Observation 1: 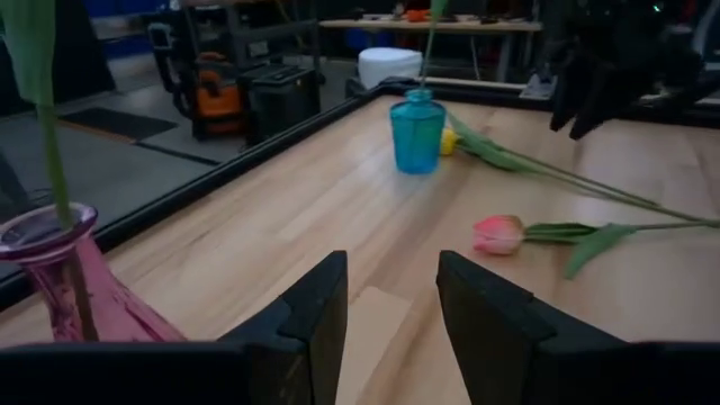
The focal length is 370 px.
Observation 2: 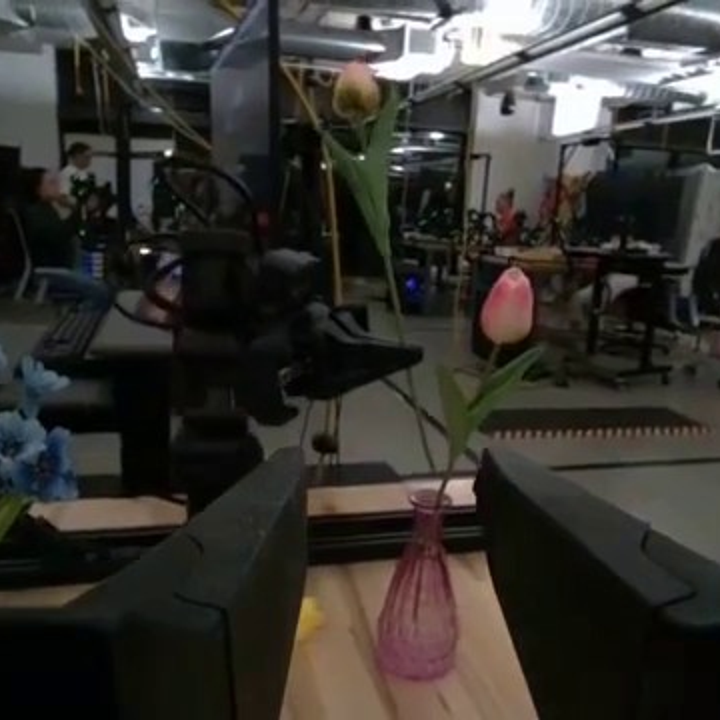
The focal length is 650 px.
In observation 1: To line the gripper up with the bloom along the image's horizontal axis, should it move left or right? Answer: right
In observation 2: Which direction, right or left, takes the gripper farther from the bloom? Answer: left
